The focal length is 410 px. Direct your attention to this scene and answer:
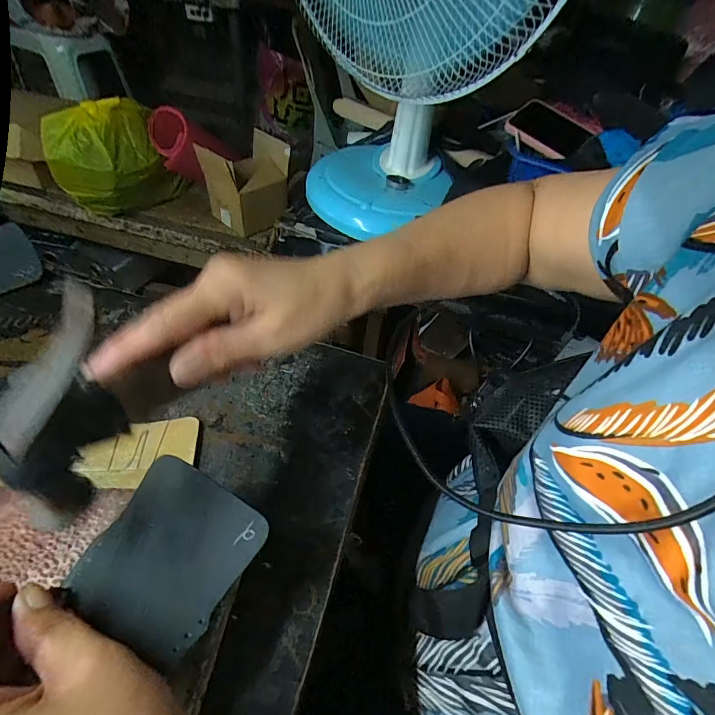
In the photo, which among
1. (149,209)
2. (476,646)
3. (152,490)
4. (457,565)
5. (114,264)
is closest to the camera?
(152,490)

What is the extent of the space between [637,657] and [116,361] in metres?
0.277

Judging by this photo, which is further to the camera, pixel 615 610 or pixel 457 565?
pixel 457 565

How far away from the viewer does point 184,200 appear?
3.622ft

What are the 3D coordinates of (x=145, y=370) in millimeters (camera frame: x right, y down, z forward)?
(-107, 7, 209)

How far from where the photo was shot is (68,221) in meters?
1.055

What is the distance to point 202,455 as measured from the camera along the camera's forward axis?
31.1 cm

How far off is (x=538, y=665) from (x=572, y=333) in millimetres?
324

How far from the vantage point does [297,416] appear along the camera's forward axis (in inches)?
13.23

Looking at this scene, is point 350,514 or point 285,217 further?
point 285,217

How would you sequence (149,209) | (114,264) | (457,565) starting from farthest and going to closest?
(114,264) → (149,209) → (457,565)

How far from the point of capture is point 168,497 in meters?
0.239

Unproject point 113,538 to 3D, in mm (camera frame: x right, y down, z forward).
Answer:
(-135, 100, 228)

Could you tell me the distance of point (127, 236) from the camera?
40.86 inches

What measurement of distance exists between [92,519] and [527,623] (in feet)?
0.852

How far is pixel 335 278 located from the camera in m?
0.247

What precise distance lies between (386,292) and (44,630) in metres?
0.237

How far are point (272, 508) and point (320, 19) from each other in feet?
2.138

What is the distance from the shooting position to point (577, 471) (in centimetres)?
23.1

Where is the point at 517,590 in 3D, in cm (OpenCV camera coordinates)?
(9.9, 14.5, 25.6)

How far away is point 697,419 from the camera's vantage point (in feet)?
0.619

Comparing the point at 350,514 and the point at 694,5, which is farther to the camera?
the point at 694,5

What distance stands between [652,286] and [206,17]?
2277 mm
